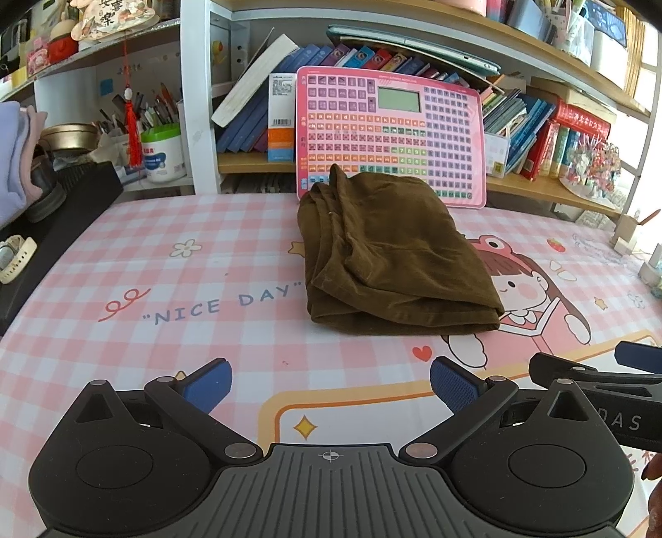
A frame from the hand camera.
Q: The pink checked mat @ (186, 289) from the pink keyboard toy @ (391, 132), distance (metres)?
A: Roughly 0.357m.
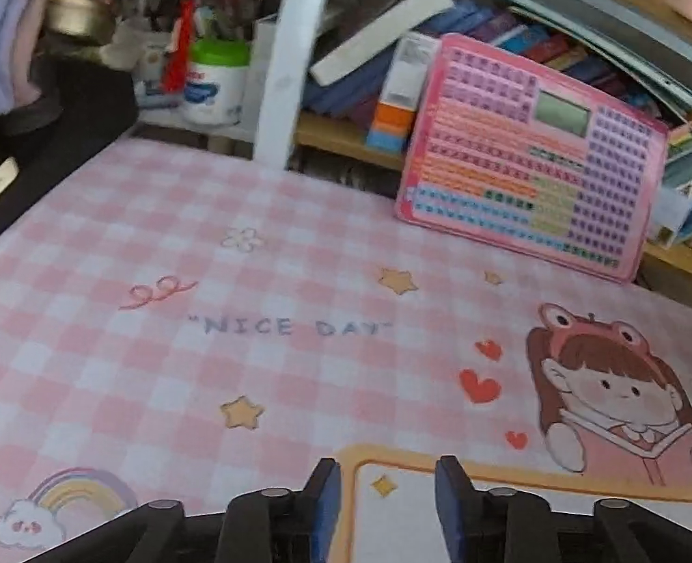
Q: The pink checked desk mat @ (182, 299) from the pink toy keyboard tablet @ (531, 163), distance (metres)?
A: Roughly 0.395m.
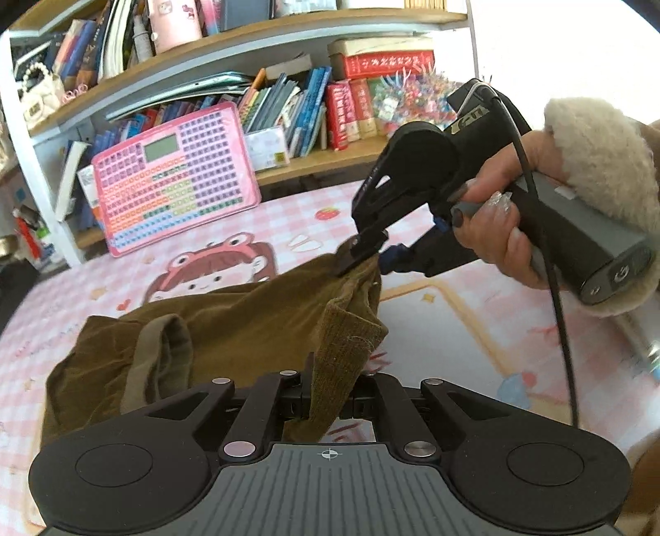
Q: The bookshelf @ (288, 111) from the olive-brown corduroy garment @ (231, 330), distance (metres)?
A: Roughly 0.468m.
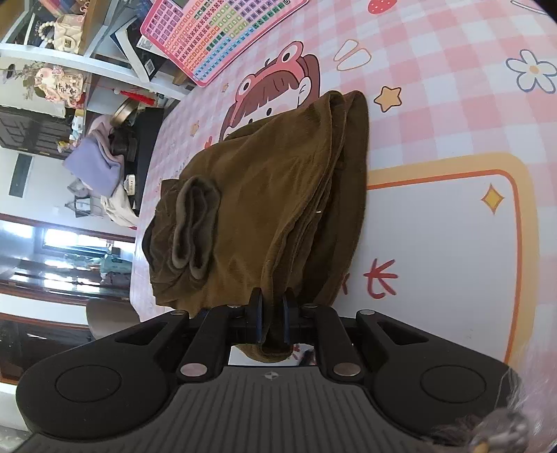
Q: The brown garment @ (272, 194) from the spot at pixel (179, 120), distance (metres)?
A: Roughly 0.491m.
